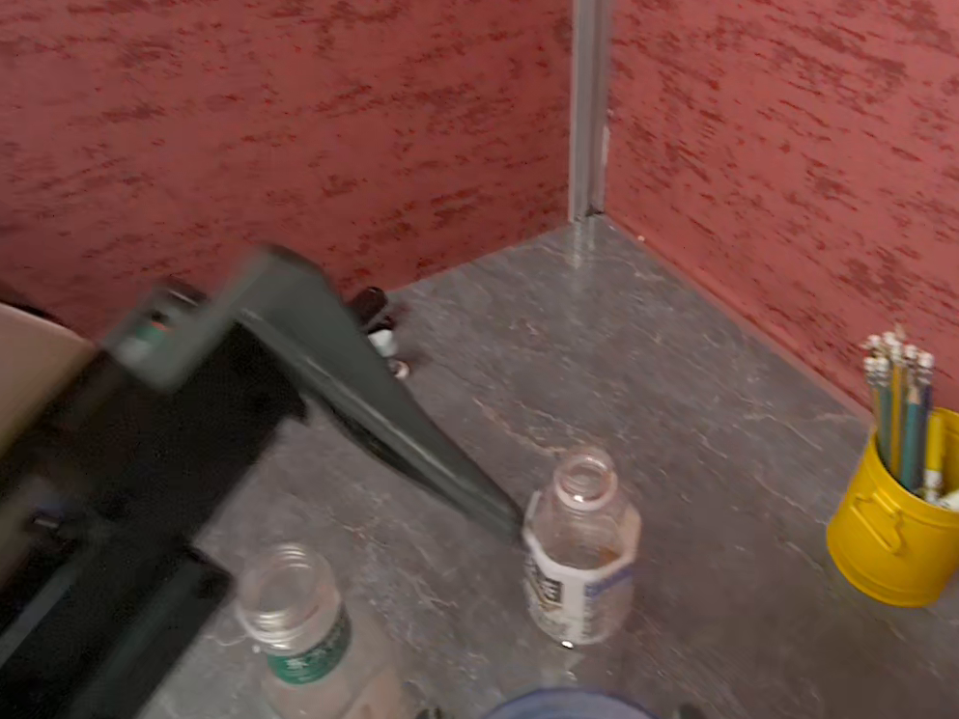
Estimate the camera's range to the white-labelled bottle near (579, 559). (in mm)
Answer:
Around 330 mm
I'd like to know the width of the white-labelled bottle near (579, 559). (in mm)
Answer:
Around 59 mm
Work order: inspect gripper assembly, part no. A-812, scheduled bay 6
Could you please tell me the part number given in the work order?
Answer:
A-812
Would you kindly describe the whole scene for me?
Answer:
Two clear, uncapped bottles stand on a marbled surface in front of reddish walls that meet at a corner with a metal strip. A yellow container full of pencils is on the right, and a dark mechanical gripper reaches in from the left. Some small dark and white items lie near the back wall, and part of a bluish rounded object shows at the bottom edge.
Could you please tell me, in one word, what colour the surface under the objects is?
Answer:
Grey
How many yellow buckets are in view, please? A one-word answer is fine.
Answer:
One
